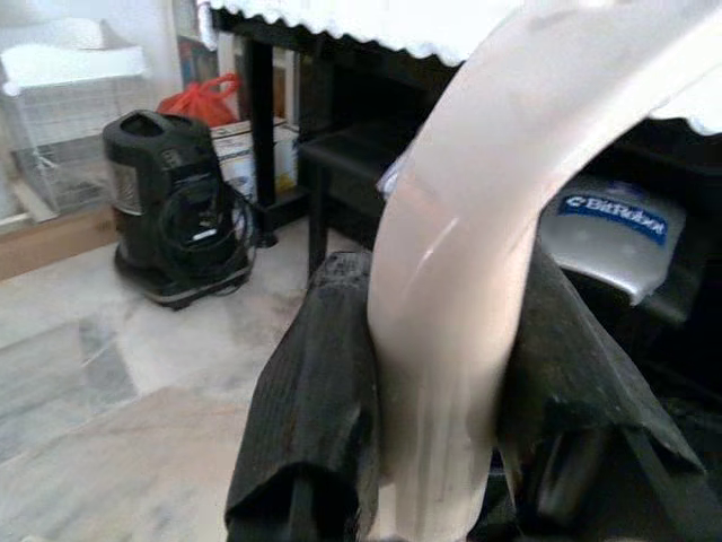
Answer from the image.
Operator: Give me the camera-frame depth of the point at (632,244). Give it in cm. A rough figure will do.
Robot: Approx. 62 cm.
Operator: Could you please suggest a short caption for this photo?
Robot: Gripper holding a curved pale object
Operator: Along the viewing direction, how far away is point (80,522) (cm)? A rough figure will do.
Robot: Approx. 73 cm.
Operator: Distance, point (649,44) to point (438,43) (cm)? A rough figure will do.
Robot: Approx. 70 cm.
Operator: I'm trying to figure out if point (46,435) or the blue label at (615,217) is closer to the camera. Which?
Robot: The blue label at (615,217).
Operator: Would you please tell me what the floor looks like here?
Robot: The floor is pale and shiny with a marbled, stone-like pattern.
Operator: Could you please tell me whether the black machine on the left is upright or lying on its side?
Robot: The black machine is standing upright.
